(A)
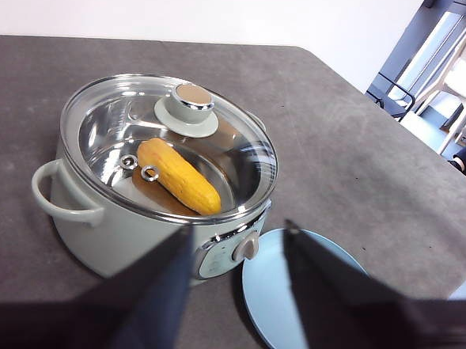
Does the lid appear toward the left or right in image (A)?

left

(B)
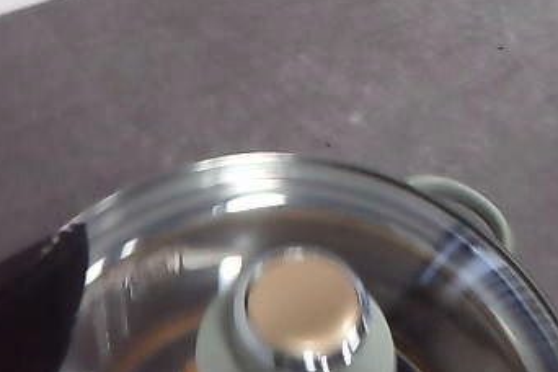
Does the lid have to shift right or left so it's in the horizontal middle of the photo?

left

